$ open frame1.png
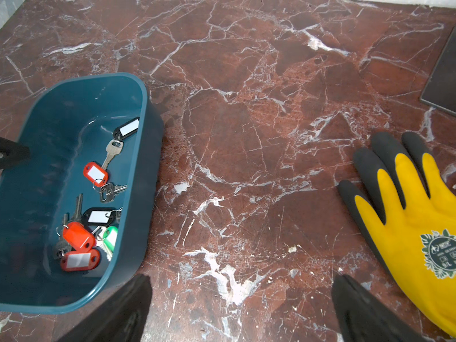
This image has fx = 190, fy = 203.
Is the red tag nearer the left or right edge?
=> left
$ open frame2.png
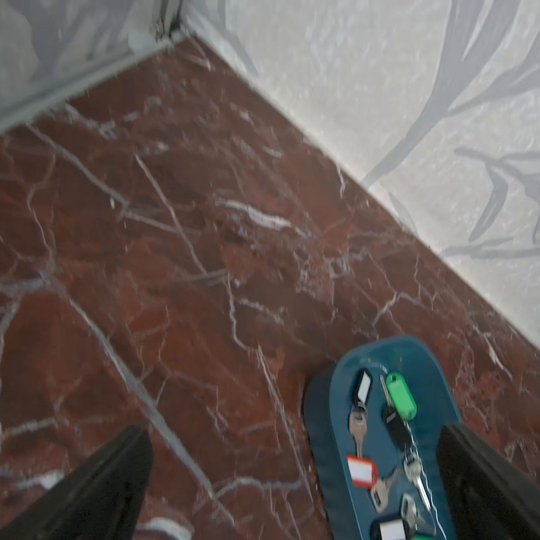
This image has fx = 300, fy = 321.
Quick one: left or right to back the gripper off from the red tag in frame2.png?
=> left
